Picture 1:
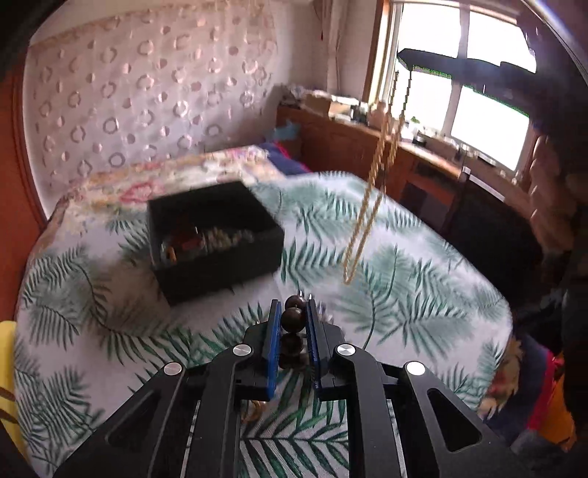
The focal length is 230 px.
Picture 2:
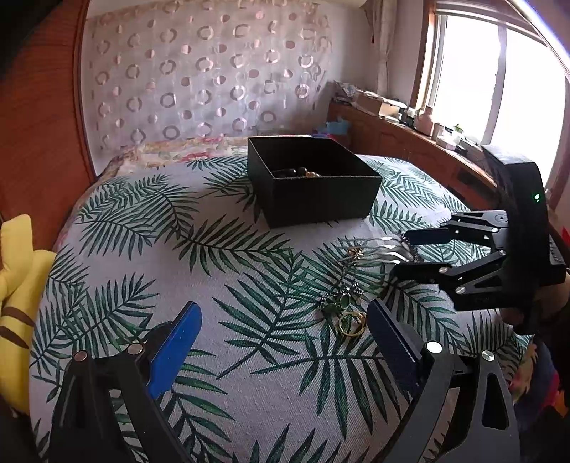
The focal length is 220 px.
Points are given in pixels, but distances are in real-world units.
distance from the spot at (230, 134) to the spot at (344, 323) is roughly 2.1 metres
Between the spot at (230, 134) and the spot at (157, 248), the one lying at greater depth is the spot at (230, 134).
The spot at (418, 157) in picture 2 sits 1.2 metres from the camera.
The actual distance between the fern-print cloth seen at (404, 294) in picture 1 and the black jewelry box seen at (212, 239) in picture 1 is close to 0.2 metres.
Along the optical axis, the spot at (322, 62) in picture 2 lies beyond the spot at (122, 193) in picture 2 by 1.3 metres.
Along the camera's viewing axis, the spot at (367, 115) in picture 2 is 1.5 metres out.
